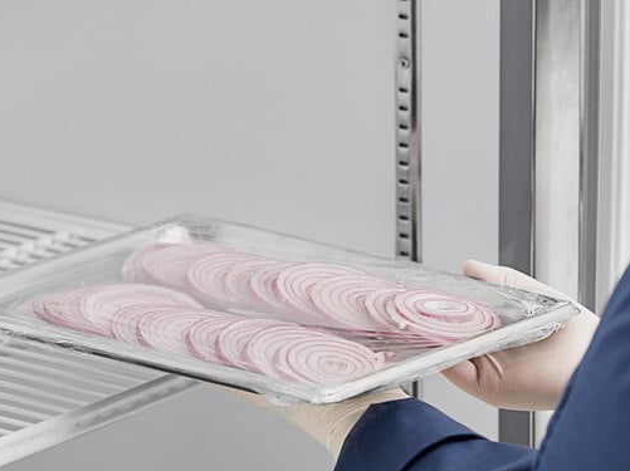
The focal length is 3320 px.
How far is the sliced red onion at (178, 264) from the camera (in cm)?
252.3
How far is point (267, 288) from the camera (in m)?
2.461
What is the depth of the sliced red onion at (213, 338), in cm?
236.4
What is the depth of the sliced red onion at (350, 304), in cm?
243.6
